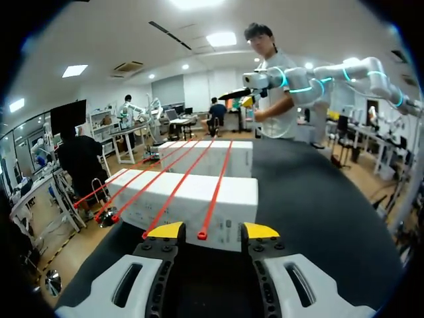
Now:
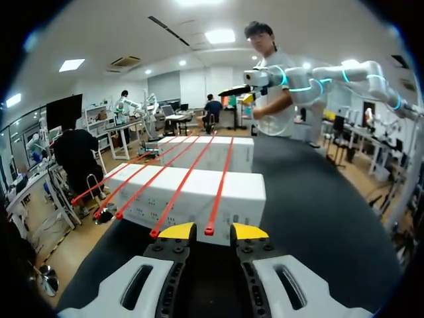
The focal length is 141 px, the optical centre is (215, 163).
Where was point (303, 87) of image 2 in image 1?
[303, 87]
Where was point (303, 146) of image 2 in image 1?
[306, 148]
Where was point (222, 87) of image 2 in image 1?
[223, 91]
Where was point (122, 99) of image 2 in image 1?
[126, 103]
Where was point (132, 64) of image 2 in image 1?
[135, 69]
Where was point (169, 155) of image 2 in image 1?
[169, 159]
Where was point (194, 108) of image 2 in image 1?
[198, 111]
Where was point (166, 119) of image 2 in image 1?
[170, 123]
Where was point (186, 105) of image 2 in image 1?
[190, 109]
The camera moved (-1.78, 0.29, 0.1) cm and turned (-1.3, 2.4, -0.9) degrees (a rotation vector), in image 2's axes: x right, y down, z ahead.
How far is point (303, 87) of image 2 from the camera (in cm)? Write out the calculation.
Same point in image 1: (303, 87)
Lens distortion: too large to triangulate
Depth: about 42.0 cm
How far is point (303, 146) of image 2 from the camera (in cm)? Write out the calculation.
Same point in image 1: (306, 148)
Lens distortion: too large to triangulate
Depth: about 67.1 cm
